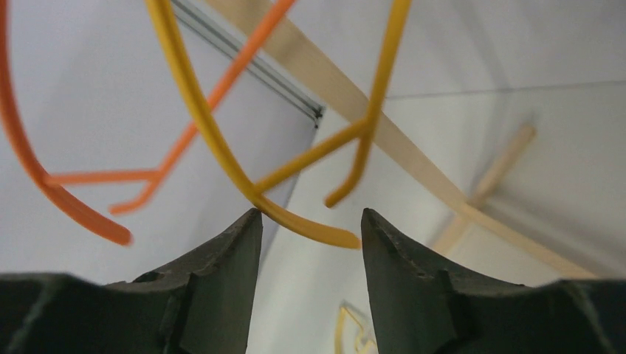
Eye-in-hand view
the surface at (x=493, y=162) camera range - 44 centimetres
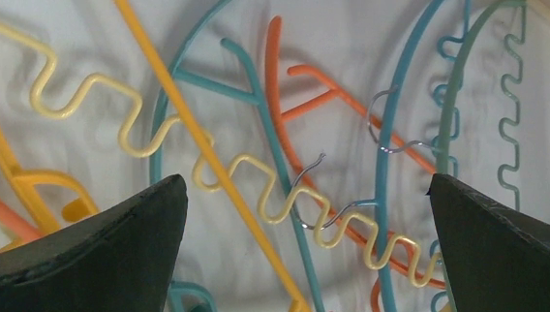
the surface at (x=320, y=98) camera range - 31 centimetres
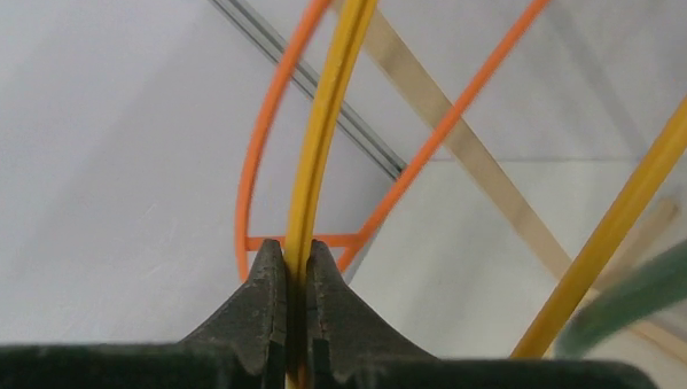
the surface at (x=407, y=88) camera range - 38 centimetres
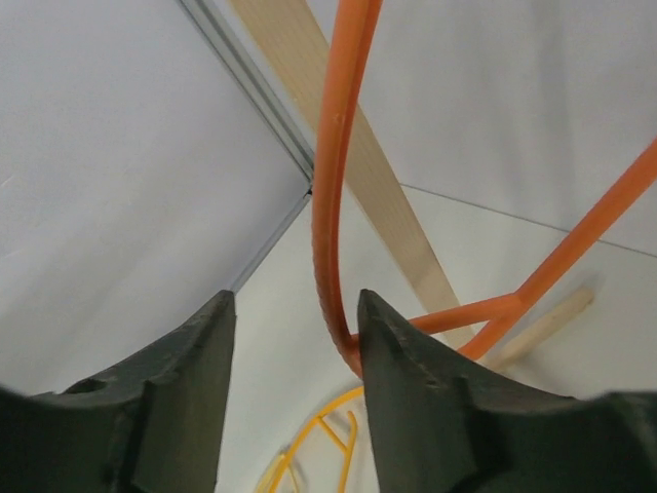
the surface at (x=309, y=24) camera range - 16 centimetres
